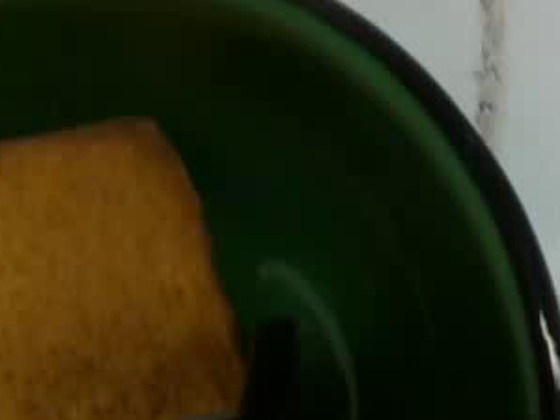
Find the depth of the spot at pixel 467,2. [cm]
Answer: 23.0 cm
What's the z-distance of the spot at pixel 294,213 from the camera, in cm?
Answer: 22.2 cm
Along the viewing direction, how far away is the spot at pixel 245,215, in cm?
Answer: 22.5 cm
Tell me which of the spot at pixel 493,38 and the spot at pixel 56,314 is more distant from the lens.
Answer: the spot at pixel 493,38
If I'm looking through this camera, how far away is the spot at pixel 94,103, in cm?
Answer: 21.8 cm
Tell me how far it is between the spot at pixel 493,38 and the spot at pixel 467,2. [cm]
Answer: 0.9 cm
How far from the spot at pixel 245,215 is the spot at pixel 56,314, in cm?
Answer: 4.6 cm
